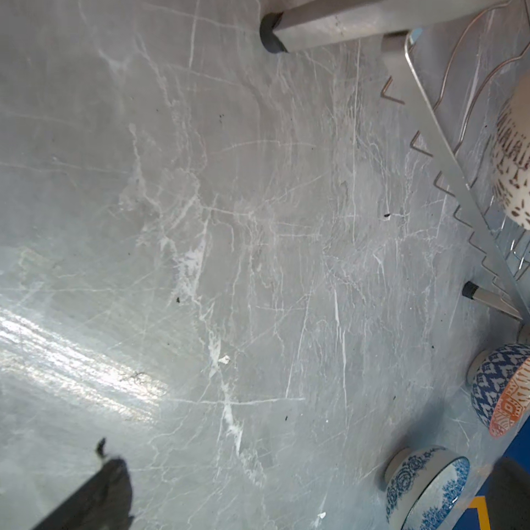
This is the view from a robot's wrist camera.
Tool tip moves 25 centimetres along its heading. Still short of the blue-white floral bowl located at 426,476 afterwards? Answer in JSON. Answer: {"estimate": false}
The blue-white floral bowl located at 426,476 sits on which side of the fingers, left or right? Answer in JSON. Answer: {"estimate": "right"}
